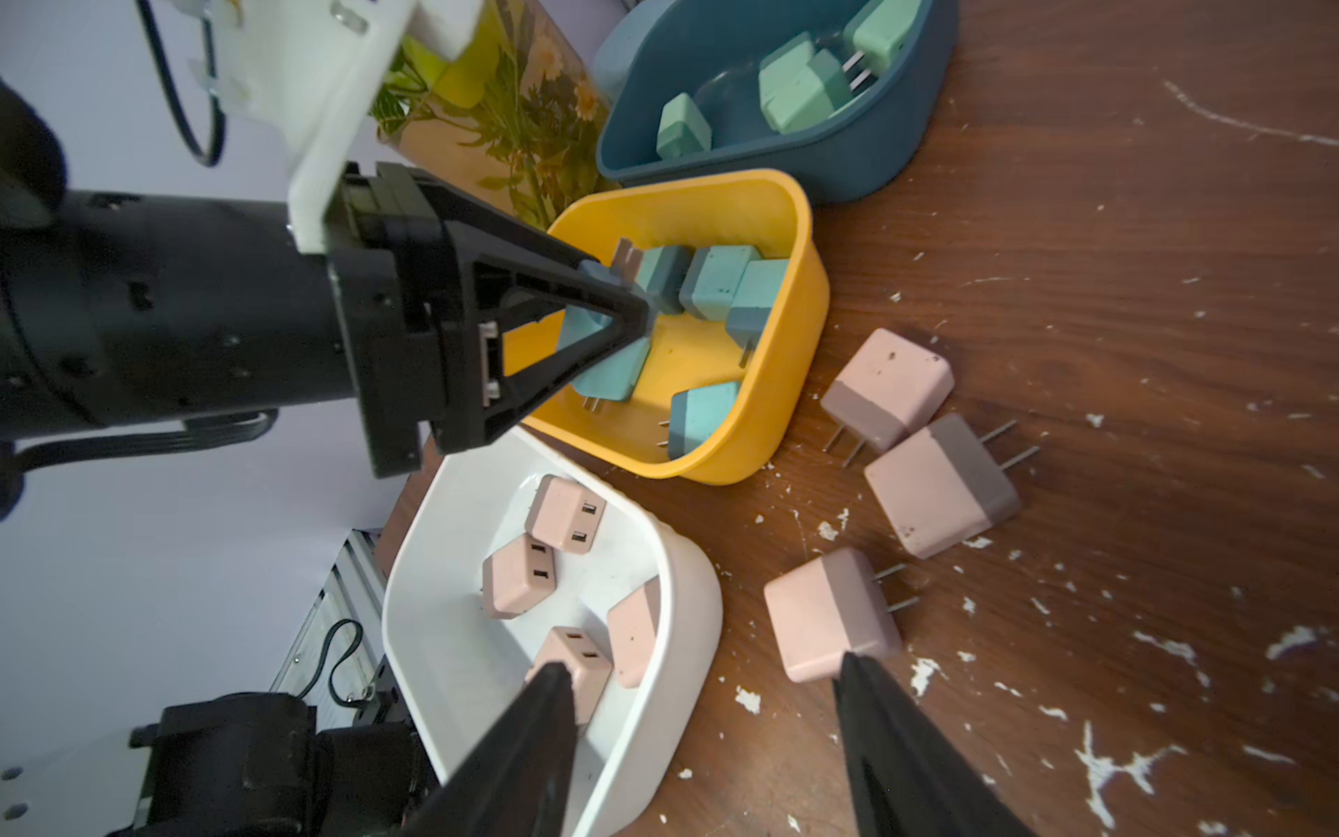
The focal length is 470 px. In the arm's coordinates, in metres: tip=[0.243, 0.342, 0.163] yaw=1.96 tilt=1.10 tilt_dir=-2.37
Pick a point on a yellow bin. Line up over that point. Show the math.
Yellow bin: pixel (741, 207)
Spot straight below the gripper: (895, 701)
Offset right in the picture ≈ -0.022 m
Offset up in the picture ≈ 0.235 m
Picture right, in the arm's axes = (cos(yaw), sin(yaw)) = (cos(1.96), sin(1.96)) = (-0.379, 0.925)
Picture up, in the arm's axes = (-sin(yaw), cos(yaw)) = (-0.925, -0.379)
Move = offset right · picture right + offset up · picture up = -0.022 · (-0.379, 0.925) + 0.235 · (-0.925, -0.379) = (-0.209, -0.109) m
Target = tip + move = (0.243, 0.342) + (-0.209, -0.109) = (0.034, 0.233) m
Length of the move = √((-0.209)² + (-0.109)²) = 0.236 m
Already lined up (within 0.02 m)? 0.236 ≥ 0.02, so no
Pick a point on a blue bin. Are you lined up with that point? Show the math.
Blue bin: pixel (708, 42)
Spot straight below the gripper: (895, 701)
Offset right in the picture ≈ -0.042 m
Offset up in the picture ≈ 0.440 m
Picture right, in the arm's axes = (cos(yaw), sin(yaw)) = (cos(1.96), sin(1.96)) = (-0.379, 0.925)
Picture up, in the arm's axes = (-sin(yaw), cos(yaw)) = (-0.925, -0.379)
Move = offset right · picture right + offset up · picture up = -0.042 · (-0.379, 0.925) + 0.440 · (-0.925, -0.379) = (-0.391, -0.206) m
Target = tip + move = (0.243, 0.342) + (-0.391, -0.206) = (-0.148, 0.136) m
Length of the move = √((-0.391)² + (-0.206)²) = 0.442 m
Lined up (within 0.02 m)? 0.442 ≥ 0.02, so no
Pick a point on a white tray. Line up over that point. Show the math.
White tray: pixel (462, 655)
Spot straight below the gripper: (895, 701)
Offset right in the picture ≈ -0.281 m
Offset up in the picture ≈ 0.024 m
Picture right, in the arm's axes = (cos(yaw), sin(yaw)) = (cos(1.96), sin(1.96)) = (-0.379, 0.925)
Picture up, in the arm's axes = (-sin(yaw), cos(yaw)) = (-0.925, -0.379)
Move = offset right · picture right + offset up · picture up = -0.281 · (-0.379, 0.925) + 0.024 · (-0.925, -0.379) = (0.084, -0.269) m
Target = tip + move = (0.243, 0.342) + (0.084, -0.269) = (0.327, 0.073) m
Length of the move = √(0.084² + (-0.269)²) = 0.282 m
Already lined up (within 0.02 m)? 0.282 ≥ 0.02, so no
